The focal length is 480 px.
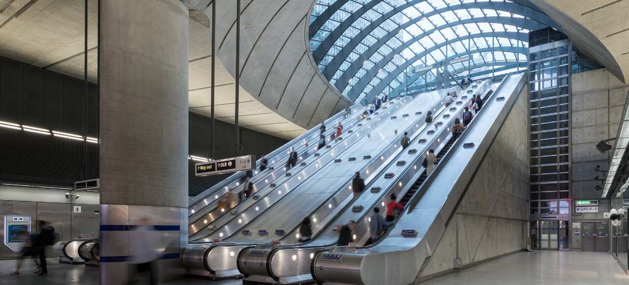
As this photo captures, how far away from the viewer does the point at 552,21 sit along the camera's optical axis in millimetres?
30938

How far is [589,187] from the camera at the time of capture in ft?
86.2

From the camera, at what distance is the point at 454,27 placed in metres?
47.2

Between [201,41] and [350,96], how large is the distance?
30.5 meters

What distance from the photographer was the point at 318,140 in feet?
86.6

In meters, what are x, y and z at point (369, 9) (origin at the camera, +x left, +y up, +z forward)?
(-4.58, 11.14, 40.19)

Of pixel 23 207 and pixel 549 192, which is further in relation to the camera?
pixel 549 192

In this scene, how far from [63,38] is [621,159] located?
697 inches

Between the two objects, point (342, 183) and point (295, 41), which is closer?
point (342, 183)

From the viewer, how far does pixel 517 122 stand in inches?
981

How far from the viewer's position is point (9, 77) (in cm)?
1681

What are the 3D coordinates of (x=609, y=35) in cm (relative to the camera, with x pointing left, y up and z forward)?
(-1050, 383, 1709)

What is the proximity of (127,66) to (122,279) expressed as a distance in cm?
447

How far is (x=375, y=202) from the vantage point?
1421cm

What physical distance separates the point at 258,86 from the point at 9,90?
12.3 meters

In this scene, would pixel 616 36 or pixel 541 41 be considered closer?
pixel 616 36

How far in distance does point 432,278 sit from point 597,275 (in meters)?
5.14

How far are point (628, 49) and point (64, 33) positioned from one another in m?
20.3

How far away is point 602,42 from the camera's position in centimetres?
1817

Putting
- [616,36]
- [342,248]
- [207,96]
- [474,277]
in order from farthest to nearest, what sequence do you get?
[207,96] > [616,36] > [474,277] > [342,248]

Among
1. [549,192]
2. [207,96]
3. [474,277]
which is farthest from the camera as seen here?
[549,192]

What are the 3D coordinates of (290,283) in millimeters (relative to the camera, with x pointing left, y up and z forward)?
(496, -2877, 9805)

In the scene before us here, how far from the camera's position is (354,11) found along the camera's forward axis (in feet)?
128
